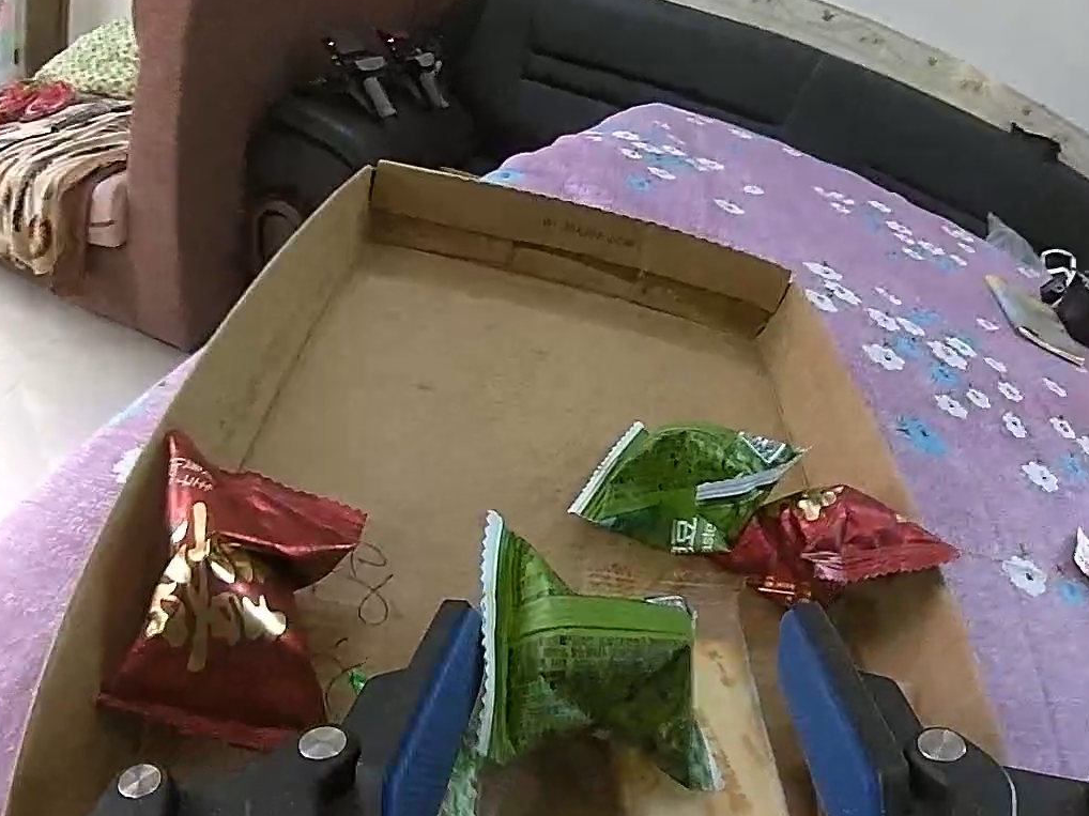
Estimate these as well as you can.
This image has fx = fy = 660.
Query: If this photo were rotated 180 degrees, which side of the red double packet at pixel (220, 663) would the green packet at pixel (678, 489) be on: left or right?
Result: Left.
Query: In an upside-down mirrored copy of this picture, flipped only top to bottom, which half holds the red double packet at pixel (220, 663): left or right?
Result: Left.
Query: To stretch a string straight from the camera to one object, which needs the longer string, the red double packet at pixel (220, 663) or the green packet at pixel (678, 489)?
Result: The green packet.
